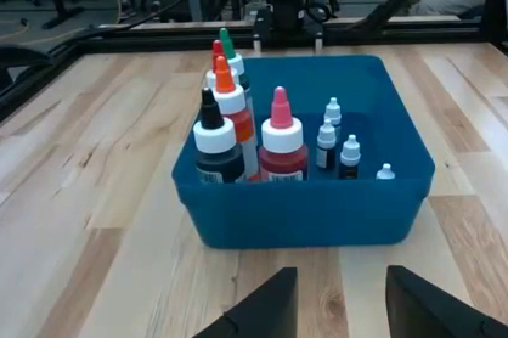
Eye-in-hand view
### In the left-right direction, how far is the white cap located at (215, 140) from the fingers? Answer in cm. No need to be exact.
Left by 7 centimetres

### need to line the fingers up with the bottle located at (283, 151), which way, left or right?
Left

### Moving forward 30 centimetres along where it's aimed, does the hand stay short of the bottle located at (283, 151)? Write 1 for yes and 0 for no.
0

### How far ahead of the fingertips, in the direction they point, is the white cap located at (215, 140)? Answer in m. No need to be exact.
About 0.17 metres

